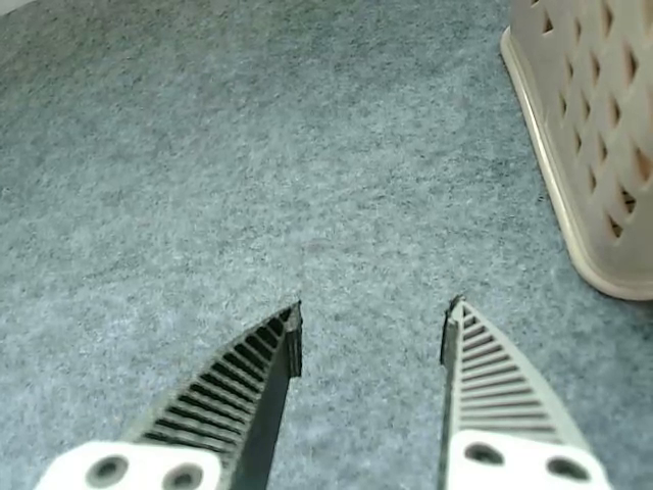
### what depth is the spot at pixel (279, 461) at
Give it in inches. A rough figure will do. Digits only.
6

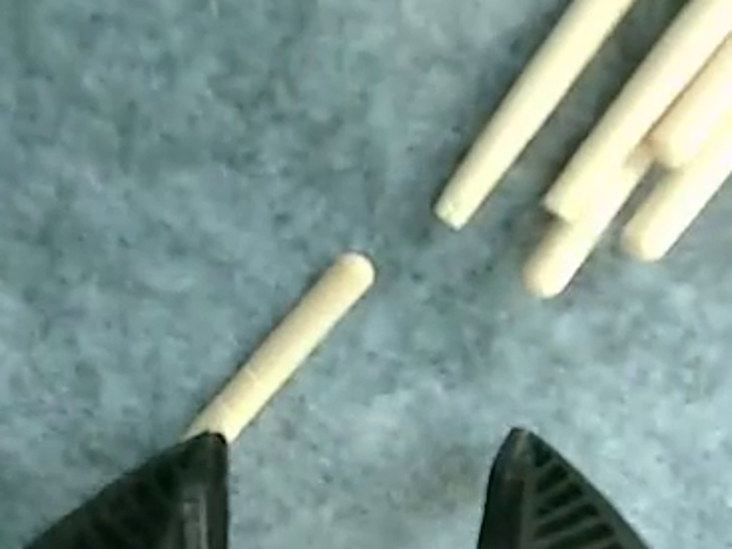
### what depth is the single chopstick located at (294, 344) at
Give it in inches. A rough figure will do. Digits only.
5

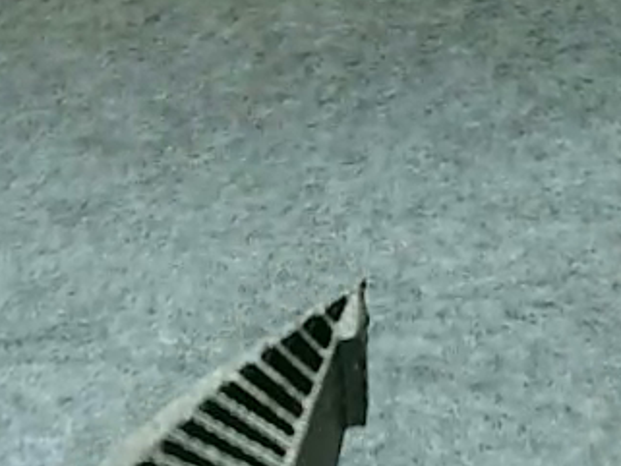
### what depth is the spot at pixel (134, 217) at
Give it in inches. A rough figure will do. Digits only.
11

